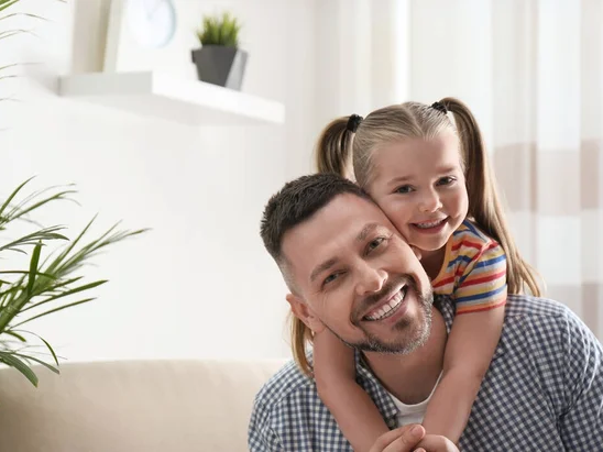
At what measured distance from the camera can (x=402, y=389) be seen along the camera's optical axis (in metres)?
1.73

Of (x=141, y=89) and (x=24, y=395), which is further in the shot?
(x=141, y=89)

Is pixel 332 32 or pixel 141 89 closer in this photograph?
pixel 141 89

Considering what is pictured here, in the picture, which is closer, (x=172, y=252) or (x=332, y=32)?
(x=172, y=252)

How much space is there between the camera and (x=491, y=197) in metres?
1.84

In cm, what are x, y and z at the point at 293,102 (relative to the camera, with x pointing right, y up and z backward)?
(-3, 47, -379)

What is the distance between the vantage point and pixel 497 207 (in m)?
1.85

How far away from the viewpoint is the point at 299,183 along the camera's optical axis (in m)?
1.65

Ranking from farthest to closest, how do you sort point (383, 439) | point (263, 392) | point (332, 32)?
1. point (332, 32)
2. point (263, 392)
3. point (383, 439)

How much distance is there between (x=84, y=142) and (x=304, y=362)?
125 centimetres

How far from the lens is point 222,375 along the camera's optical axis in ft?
7.26

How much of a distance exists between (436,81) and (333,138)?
179cm

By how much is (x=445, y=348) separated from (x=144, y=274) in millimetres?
1499

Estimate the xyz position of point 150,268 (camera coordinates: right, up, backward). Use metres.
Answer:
(-0.47, -0.13, -3.06)

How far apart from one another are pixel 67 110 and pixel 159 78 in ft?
0.93

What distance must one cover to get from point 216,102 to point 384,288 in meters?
1.54

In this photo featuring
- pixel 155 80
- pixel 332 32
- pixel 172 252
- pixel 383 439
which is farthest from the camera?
pixel 332 32

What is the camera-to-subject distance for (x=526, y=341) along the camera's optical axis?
170cm

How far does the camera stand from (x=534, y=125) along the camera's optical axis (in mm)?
3366

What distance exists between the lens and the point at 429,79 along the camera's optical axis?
3.57m

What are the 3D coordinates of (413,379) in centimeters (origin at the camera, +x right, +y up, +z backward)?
(19, -27, -172)

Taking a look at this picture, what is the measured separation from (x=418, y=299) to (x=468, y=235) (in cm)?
22

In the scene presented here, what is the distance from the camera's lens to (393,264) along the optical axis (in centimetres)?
154
